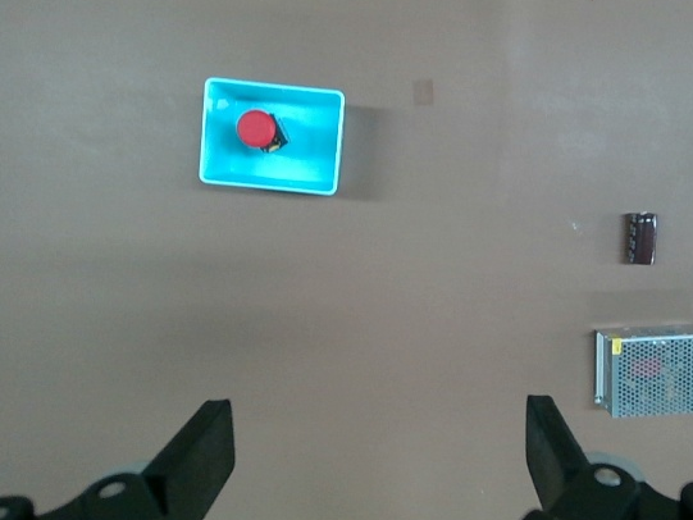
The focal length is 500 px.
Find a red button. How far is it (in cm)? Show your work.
Location: (258, 126)
Edge pixels: (237, 129), (276, 129)
Size in pixels = 276 - 237 = 39 px
Real size ~ 3.9 cm
Depth = focal length * real size / size in pixels = 500 * 3.9 / 39 = 50.0 cm
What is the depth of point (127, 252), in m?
0.59
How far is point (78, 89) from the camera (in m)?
0.57
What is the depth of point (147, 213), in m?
0.59
